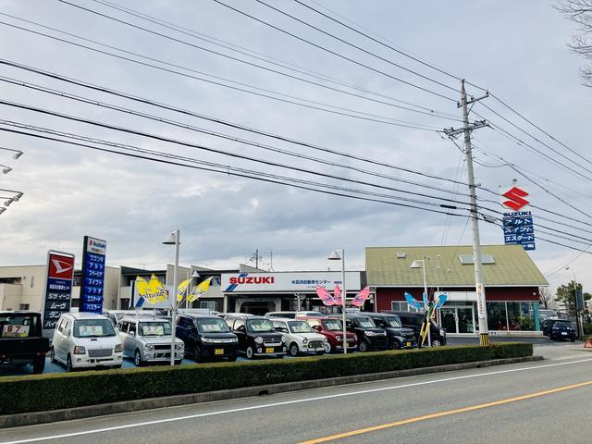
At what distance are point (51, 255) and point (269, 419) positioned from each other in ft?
46.7

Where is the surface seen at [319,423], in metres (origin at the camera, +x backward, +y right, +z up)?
(-8.02, 0.42, -3.61)

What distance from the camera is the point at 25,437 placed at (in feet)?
24.8

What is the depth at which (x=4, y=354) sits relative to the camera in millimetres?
12312

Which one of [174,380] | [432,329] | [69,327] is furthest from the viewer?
[432,329]

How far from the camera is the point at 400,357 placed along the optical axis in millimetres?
15828

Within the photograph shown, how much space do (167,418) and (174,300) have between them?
18.4ft

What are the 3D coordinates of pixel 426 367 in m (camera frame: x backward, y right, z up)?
(-16.39, 4.81, -5.35)

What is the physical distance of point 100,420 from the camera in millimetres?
9008

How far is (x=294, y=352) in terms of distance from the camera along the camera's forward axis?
19.4 m

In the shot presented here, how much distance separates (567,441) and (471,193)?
16461 millimetres

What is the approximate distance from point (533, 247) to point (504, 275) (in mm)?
14369

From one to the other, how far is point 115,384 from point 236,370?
314 centimetres

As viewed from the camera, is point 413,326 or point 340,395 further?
point 413,326

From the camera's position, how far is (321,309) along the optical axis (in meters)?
39.7

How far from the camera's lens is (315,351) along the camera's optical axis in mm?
19203

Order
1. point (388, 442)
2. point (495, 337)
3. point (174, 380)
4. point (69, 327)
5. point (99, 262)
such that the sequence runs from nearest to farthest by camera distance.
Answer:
point (388, 442)
point (174, 380)
point (69, 327)
point (99, 262)
point (495, 337)

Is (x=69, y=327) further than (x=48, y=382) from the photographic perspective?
Yes

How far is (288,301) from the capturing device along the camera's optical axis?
131 feet

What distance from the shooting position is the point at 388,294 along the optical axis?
127 feet

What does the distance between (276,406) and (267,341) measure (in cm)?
847

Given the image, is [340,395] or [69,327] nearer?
[340,395]

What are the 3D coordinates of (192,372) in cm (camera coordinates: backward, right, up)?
(-1125, -260, -379)
